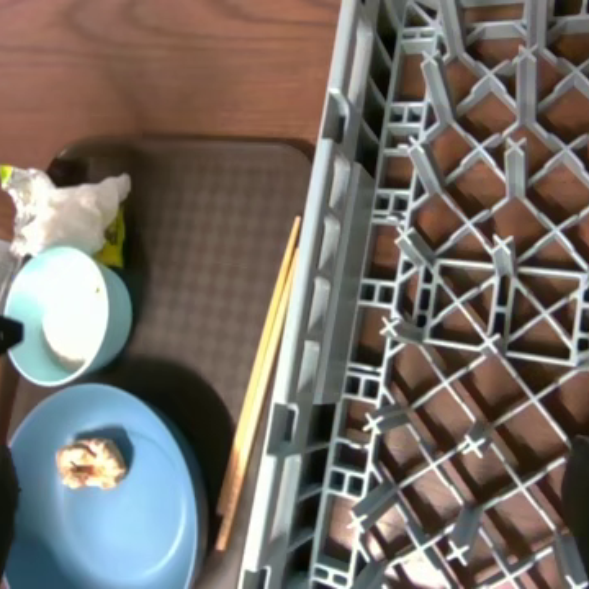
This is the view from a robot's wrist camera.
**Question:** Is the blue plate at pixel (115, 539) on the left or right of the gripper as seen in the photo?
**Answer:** Left

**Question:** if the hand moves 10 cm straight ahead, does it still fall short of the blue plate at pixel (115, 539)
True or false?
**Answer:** True

